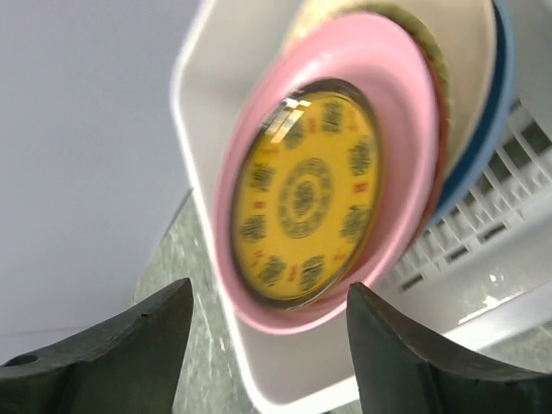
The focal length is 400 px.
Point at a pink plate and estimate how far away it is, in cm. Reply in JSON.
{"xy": [361, 49], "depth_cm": 23.1}
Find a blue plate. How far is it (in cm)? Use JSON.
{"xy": [487, 136], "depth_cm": 21.3}
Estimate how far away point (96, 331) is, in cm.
9.4
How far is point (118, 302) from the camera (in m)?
1.04
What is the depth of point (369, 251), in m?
0.21
